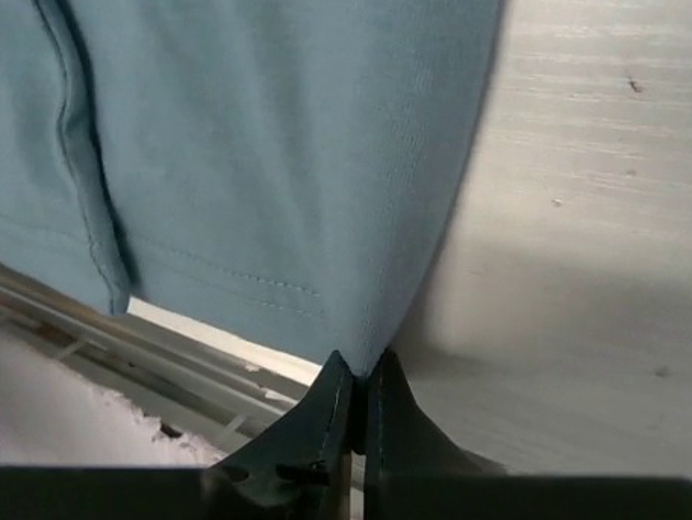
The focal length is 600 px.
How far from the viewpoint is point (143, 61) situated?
140 mm

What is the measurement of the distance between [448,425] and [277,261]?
0.190 feet

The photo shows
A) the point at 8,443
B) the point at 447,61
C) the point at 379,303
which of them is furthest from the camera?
the point at 8,443

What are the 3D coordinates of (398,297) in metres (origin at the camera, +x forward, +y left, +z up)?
(0.125, -0.011, -0.008)

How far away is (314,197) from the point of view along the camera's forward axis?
128 millimetres

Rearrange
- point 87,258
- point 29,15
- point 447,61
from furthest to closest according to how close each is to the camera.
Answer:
point 87,258 → point 29,15 → point 447,61

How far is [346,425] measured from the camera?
0.312 ft

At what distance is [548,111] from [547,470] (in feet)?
0.267

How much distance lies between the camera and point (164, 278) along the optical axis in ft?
0.558

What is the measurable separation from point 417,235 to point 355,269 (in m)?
0.015

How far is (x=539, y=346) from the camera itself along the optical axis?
4.66 inches

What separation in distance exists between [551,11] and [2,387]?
1.023 feet

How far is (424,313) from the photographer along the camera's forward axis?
0.433 ft

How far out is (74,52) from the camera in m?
0.153

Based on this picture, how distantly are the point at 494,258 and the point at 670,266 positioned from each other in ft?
0.105

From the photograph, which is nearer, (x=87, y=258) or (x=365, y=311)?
(x=365, y=311)

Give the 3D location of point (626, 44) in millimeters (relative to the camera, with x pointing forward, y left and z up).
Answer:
(87, -42, 32)

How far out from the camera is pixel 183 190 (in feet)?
0.494

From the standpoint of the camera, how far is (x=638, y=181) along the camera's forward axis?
3.71 inches

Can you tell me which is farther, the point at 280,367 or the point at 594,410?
the point at 280,367

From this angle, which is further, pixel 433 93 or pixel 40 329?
pixel 40 329

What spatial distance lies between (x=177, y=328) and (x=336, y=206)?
4.34 inches

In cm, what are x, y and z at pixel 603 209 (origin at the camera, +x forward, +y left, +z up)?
(9.9, -4.4, 0.9)
